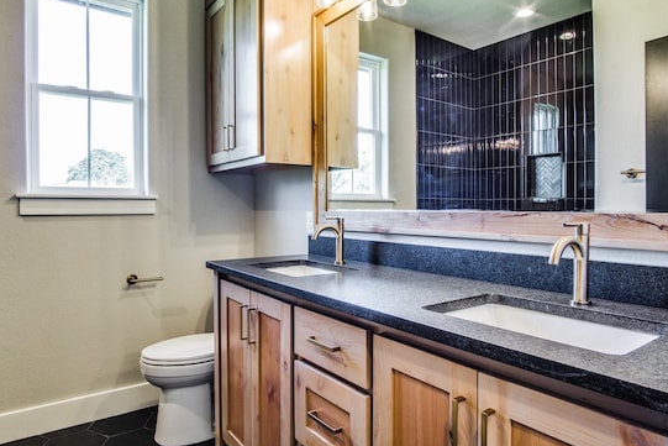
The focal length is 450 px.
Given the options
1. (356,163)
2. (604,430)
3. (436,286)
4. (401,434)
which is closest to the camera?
(604,430)

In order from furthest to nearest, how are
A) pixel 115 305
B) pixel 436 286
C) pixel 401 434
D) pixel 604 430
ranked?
pixel 115 305 > pixel 436 286 > pixel 401 434 > pixel 604 430

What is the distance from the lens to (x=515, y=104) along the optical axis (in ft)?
4.75

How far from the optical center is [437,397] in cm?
95

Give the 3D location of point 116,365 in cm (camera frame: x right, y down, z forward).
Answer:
(-123, 80, 253)

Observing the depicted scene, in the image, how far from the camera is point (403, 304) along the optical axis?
1.14 m

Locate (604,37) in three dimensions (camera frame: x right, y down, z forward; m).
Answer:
(0.75, -0.51, 1.22)

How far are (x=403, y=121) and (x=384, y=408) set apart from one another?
47.8 inches

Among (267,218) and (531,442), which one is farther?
(267,218)

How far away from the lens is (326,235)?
230cm

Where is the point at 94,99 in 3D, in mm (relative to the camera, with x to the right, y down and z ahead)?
(-1341, -692, 2490)

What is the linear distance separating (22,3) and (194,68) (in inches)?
34.6

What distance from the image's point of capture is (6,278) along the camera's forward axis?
2.22 m

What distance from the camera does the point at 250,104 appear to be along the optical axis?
7.33 feet

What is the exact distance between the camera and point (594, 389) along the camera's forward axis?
669 millimetres

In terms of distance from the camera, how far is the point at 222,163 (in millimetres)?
2584

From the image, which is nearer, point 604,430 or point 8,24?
point 604,430

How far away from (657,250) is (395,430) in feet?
2.57

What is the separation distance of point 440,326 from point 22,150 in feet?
7.51

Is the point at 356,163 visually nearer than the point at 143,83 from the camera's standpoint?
Yes

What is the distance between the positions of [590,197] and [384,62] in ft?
3.61

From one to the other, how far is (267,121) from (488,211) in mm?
1141

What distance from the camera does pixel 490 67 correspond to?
1.52m
